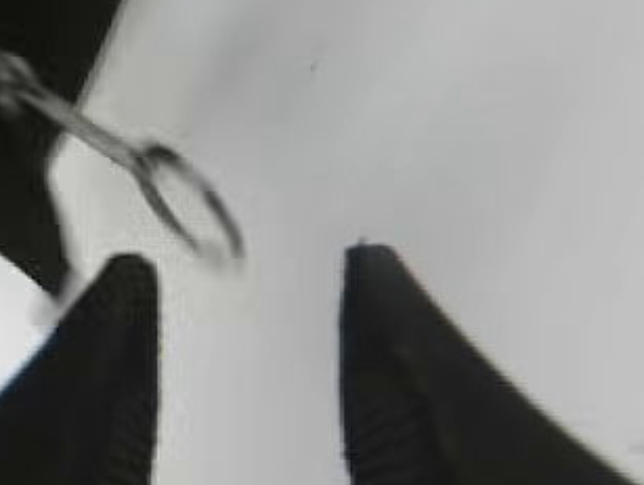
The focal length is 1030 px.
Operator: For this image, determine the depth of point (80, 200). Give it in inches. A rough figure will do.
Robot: 12 in
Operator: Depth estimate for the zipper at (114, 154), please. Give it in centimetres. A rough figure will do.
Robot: 30 cm
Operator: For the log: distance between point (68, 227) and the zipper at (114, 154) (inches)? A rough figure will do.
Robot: 1 in
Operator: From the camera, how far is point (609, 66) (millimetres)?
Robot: 327 mm
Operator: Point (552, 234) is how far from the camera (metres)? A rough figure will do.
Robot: 0.33 m
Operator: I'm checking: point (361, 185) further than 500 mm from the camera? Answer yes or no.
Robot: no
